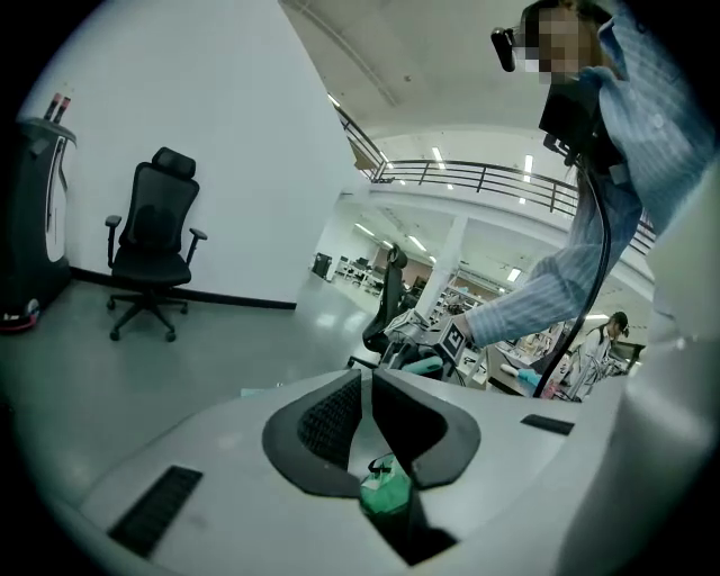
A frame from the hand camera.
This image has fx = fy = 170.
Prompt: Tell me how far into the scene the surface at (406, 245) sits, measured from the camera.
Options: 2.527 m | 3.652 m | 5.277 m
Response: 5.277 m

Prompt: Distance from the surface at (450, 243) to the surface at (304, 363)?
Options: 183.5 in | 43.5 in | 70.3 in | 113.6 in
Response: 113.6 in

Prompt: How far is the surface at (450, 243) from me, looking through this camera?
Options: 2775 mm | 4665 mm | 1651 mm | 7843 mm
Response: 2775 mm

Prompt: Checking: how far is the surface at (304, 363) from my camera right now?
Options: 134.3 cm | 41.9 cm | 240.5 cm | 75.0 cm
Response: 134.3 cm

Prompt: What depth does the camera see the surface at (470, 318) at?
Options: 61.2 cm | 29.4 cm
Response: 29.4 cm

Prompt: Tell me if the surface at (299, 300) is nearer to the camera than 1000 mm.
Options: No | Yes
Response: No

